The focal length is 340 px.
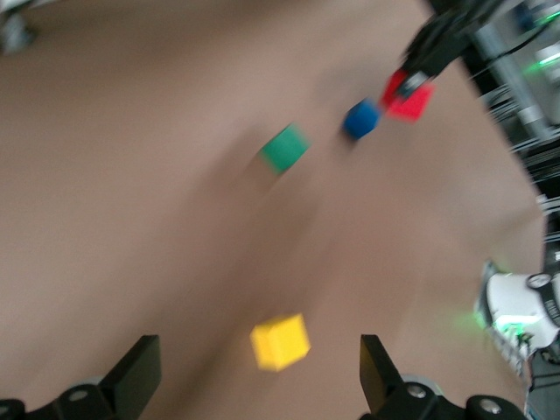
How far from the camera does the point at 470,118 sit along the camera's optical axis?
1.120 m

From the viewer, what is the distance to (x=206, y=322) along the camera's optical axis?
1.407 ft

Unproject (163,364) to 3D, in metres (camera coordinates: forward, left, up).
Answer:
(0.386, 0.137, -0.173)

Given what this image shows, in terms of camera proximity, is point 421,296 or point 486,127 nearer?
point 421,296

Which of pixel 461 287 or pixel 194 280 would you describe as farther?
pixel 461 287

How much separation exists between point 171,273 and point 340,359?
301 millimetres

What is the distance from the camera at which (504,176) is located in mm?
1155

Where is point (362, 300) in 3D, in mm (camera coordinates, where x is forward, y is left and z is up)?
(597, -141, -153)

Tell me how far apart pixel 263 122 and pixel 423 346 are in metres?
0.520

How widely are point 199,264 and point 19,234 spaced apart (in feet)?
0.637

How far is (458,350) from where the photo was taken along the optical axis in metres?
0.723

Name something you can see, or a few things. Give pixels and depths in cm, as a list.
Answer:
- red block (408, 98): 53.9 cm
- yellow cube (280, 341): 42.2 cm
- blue cube (360, 119): 68.7 cm

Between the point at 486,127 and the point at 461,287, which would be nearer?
the point at 461,287

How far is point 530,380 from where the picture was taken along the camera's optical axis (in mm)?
863

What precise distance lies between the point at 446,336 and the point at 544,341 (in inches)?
10.14

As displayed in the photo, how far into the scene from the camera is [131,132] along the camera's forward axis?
1.447ft

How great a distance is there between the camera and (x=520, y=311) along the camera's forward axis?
78.4 cm

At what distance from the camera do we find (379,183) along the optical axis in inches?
28.51
